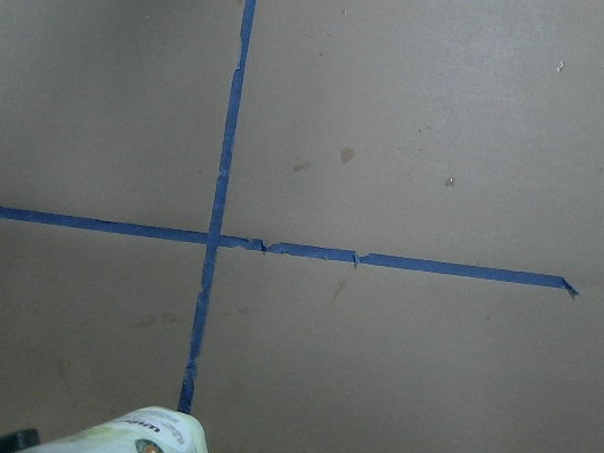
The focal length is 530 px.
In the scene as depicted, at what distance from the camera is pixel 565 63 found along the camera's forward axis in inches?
18.78

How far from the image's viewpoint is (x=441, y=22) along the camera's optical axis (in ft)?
1.614

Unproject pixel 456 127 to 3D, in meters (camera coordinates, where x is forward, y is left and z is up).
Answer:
(0.473, -0.140, 0.090)

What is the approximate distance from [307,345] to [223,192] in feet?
0.505

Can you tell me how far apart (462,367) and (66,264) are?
1.158 ft

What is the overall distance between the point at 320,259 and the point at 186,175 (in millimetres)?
143

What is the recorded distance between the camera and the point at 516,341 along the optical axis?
1.435ft

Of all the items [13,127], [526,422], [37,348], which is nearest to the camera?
[526,422]

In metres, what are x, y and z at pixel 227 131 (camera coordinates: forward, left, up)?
(0.486, 0.068, 0.087)

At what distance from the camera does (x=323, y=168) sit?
47.4 centimetres

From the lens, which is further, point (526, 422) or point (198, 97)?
point (198, 97)

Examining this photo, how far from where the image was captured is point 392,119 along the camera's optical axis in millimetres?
478

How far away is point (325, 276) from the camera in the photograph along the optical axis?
0.457m

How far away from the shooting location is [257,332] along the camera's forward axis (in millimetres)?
453

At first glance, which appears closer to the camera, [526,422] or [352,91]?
[526,422]

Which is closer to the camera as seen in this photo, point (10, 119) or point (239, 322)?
point (239, 322)

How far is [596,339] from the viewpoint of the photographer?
1.421 ft

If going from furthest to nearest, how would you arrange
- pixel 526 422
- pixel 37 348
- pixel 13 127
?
1. pixel 13 127
2. pixel 37 348
3. pixel 526 422

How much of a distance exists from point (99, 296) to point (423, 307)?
0.279m

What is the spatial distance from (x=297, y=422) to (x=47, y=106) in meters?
0.365

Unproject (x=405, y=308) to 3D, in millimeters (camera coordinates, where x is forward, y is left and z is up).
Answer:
(448, -89, -70)

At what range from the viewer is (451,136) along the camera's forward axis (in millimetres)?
472

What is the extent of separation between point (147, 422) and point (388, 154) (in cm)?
29.1
